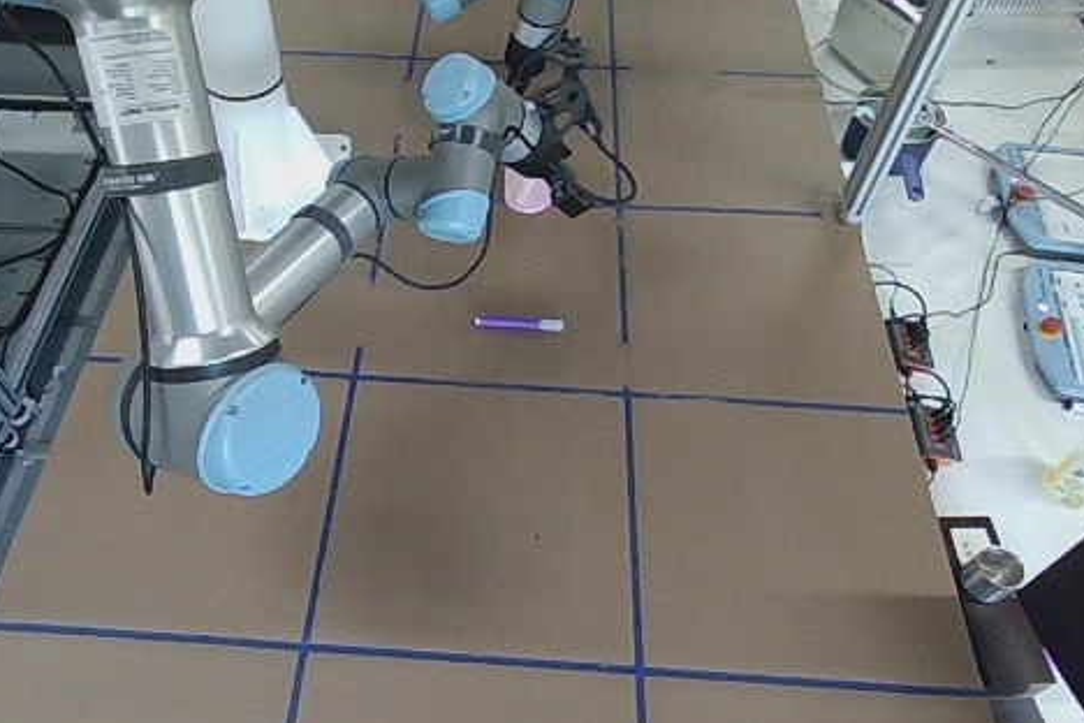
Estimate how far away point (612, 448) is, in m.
1.189
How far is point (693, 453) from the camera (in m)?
1.185
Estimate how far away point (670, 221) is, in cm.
145.5
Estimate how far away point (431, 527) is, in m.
1.117
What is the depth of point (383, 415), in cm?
122.2
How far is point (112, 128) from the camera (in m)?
0.635
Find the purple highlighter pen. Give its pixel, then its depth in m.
(508, 323), 1.307 m
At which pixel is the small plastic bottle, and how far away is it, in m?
(1082, 471), 1.192 m
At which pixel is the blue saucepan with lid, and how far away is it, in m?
(916, 142), 1.642 m
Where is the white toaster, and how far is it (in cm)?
(883, 1), 176.9 cm
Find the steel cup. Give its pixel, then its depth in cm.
(994, 575), 109.3 cm
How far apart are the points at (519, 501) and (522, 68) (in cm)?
76.2
